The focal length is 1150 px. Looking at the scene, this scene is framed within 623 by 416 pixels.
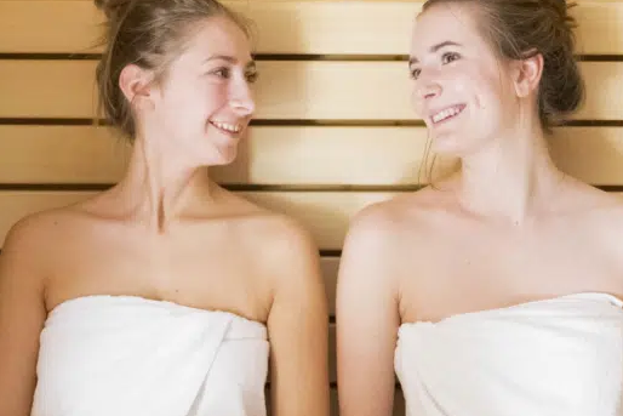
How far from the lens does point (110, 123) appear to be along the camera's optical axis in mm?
2175

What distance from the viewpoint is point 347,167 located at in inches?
89.8

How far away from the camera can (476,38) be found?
2018 mm

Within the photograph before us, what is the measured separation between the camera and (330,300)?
7.54ft

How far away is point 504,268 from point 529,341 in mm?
155

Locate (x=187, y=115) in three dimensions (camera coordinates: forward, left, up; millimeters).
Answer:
(2052, 222, 165)

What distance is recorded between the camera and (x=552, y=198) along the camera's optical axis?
207 centimetres

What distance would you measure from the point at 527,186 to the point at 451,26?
0.32 meters

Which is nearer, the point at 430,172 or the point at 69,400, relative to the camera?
the point at 69,400

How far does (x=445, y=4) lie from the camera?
205 cm

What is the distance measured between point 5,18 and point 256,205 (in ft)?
2.05

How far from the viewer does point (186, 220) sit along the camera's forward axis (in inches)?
82.3

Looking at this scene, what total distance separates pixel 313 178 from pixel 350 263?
311 millimetres

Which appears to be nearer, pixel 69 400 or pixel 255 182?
pixel 69 400

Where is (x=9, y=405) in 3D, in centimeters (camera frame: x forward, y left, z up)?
(196, 52, -34)

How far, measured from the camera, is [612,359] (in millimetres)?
1901

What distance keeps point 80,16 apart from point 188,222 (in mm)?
499

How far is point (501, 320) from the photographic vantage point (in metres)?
1.93

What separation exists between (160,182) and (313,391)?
1.54ft

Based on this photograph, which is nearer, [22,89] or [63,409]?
[63,409]

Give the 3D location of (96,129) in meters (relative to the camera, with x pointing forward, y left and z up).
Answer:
(2.28, 0.43, 0.16)
